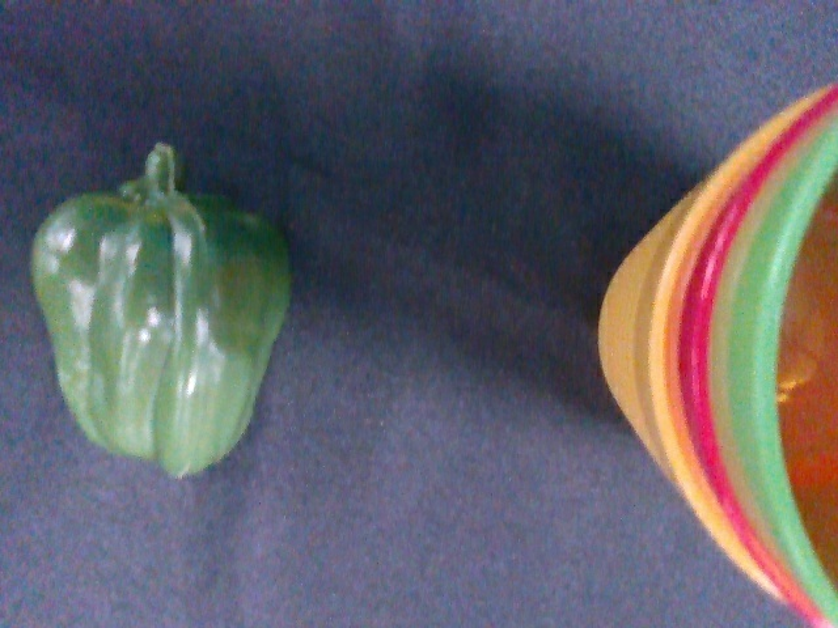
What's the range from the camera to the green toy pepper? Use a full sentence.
Relative to the camera, the green toy pepper sits at a depth of 6 inches.
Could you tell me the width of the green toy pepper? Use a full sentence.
A gripper closing on the green toy pepper needs an opening of about 2 inches.
